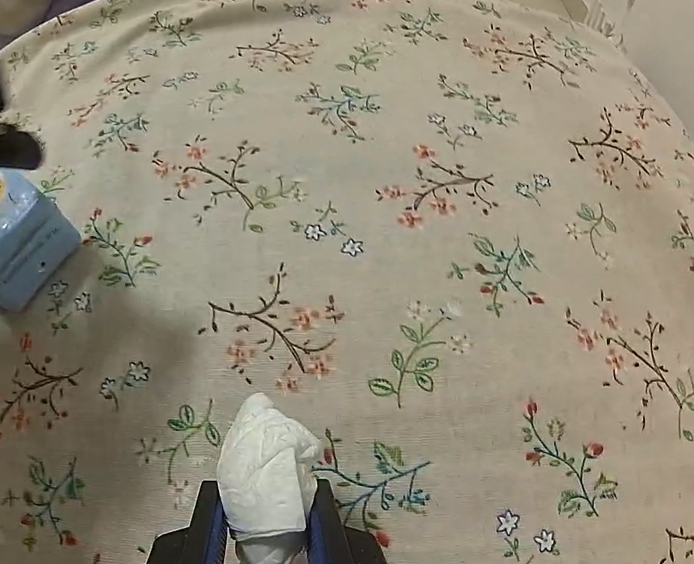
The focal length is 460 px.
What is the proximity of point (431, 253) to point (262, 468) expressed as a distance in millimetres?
123

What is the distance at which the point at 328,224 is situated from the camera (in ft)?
0.669

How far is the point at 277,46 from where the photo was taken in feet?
0.913

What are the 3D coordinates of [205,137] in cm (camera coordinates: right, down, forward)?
(-7.2, -8.0, 23.4)

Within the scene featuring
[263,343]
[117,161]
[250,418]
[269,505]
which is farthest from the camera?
[117,161]

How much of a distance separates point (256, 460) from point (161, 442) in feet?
0.226

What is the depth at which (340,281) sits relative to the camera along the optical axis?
189 mm

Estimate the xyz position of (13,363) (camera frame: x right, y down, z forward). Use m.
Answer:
(-0.148, 0.031, 0.166)

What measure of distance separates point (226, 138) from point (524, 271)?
161 millimetres

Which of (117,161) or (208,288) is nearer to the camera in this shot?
(208,288)

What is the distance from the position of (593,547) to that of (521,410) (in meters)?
0.061

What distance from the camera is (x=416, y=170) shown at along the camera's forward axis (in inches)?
8.69

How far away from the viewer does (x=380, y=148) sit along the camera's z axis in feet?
0.748

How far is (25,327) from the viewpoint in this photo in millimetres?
174

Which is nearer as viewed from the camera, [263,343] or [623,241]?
[263,343]

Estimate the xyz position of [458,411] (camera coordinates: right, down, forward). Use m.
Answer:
(0.042, 0.046, 0.161)

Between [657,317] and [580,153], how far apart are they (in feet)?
0.321

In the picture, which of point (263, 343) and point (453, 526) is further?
point (263, 343)

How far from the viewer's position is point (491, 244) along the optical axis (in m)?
0.199

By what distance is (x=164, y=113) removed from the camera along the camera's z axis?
244mm

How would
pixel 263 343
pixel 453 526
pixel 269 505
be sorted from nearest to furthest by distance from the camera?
pixel 269 505
pixel 453 526
pixel 263 343

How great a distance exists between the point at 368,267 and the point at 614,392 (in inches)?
4.55

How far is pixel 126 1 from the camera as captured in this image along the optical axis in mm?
292
